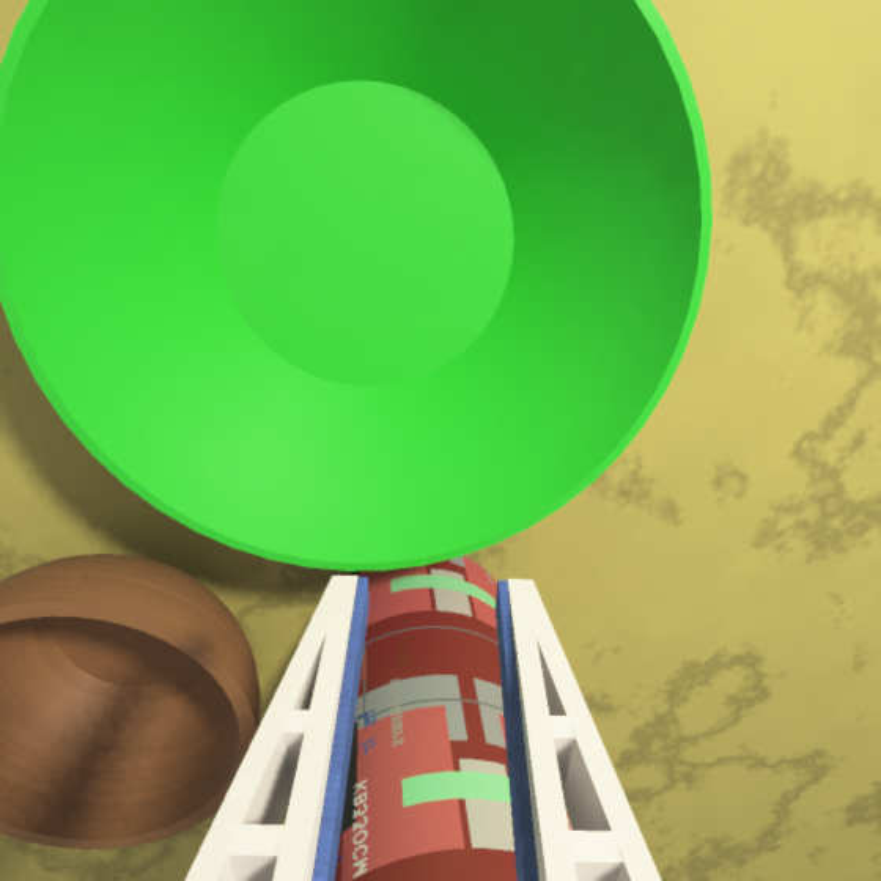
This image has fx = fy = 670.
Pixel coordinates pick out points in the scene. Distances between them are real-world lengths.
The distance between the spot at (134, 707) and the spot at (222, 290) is 0.151 m.
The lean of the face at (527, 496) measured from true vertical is 33°.
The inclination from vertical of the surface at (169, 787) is 9°.
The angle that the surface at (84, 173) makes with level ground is 52°.
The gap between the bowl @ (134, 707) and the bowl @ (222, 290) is 0.026 m.
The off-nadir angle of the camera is 26°.
